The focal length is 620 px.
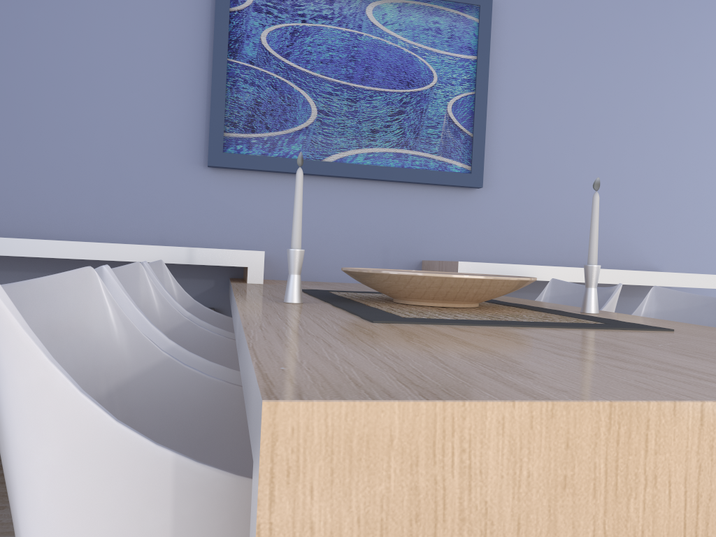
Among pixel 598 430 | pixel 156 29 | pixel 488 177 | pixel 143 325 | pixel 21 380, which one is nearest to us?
pixel 598 430

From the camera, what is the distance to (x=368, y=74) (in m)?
2.77

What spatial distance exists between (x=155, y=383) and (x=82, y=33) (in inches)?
83.6

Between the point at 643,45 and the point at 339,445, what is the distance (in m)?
3.31

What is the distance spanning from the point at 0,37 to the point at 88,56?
338mm

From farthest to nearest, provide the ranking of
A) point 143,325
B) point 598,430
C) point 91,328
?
point 143,325 → point 91,328 → point 598,430

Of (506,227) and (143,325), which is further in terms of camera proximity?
(506,227)

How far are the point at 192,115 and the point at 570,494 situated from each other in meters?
2.50

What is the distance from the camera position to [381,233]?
287 cm

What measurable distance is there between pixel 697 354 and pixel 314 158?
208cm

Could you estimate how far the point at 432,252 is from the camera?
9.60 ft

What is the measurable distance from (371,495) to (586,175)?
9.60ft

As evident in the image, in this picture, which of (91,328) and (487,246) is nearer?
(91,328)

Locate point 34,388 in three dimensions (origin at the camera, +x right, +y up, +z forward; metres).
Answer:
(-0.29, -0.11, 0.56)

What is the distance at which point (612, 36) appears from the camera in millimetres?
3104

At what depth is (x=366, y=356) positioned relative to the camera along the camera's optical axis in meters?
0.67

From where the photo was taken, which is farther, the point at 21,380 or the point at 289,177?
the point at 289,177

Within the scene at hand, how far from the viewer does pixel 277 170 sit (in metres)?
2.69

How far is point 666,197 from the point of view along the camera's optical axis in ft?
10.5

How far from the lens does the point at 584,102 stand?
3079mm

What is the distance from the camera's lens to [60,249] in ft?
7.07

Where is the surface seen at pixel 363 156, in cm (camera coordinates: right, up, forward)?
(3, 50, 278)

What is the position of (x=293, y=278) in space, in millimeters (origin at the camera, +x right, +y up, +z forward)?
(-147, -23, 1409)
